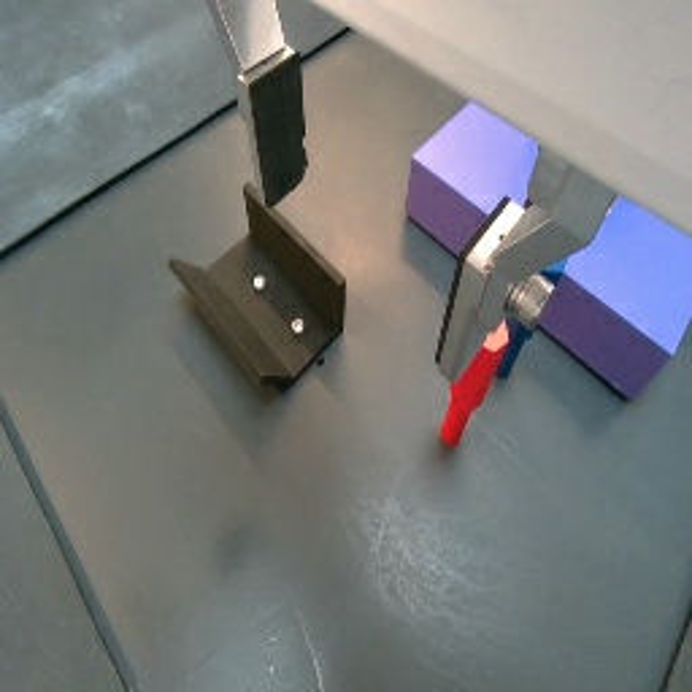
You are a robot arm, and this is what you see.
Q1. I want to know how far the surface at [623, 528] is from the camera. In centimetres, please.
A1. 28.9 cm.

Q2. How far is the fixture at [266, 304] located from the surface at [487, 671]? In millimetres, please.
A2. Best guess: 257 mm.

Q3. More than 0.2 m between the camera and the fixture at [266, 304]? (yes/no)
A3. yes

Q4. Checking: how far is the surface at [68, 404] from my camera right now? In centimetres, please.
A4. Close to 32.7 cm.

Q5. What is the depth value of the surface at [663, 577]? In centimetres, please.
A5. I'd estimate 27.6 cm.

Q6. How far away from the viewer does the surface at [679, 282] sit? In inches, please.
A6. I'd estimate 12.4 in.

